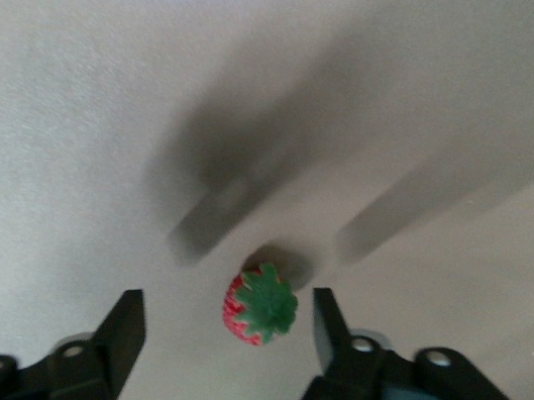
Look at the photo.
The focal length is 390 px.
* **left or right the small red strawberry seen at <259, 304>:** Right
